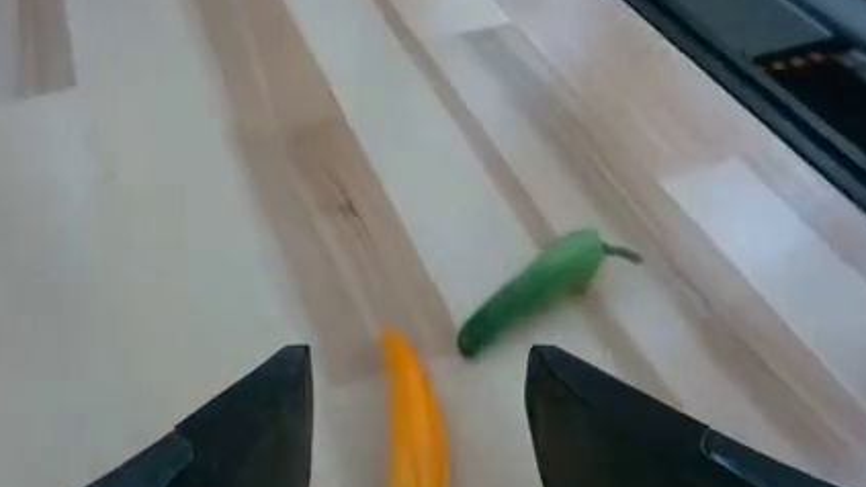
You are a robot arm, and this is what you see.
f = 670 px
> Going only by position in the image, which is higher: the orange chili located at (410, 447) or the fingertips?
the fingertips
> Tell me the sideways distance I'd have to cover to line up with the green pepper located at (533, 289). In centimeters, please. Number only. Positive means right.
+4
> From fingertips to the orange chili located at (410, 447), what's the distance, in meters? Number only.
0.05
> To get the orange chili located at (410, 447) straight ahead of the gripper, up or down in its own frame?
down
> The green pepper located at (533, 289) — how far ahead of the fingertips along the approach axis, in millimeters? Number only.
76
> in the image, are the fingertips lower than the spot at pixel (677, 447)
no
